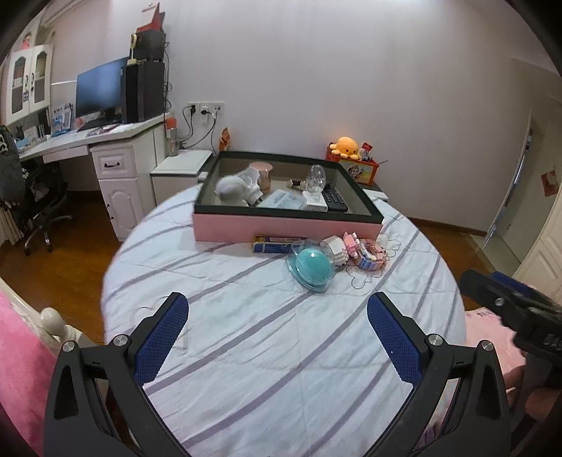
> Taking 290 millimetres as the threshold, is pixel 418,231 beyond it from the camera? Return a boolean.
true
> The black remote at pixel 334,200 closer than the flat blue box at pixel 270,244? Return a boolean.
false
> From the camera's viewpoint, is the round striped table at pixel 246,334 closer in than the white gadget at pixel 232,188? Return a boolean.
true
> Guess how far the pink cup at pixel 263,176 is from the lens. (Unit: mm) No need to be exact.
392
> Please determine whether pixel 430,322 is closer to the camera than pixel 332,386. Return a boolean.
false
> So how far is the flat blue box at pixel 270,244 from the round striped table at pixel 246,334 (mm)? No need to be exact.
129
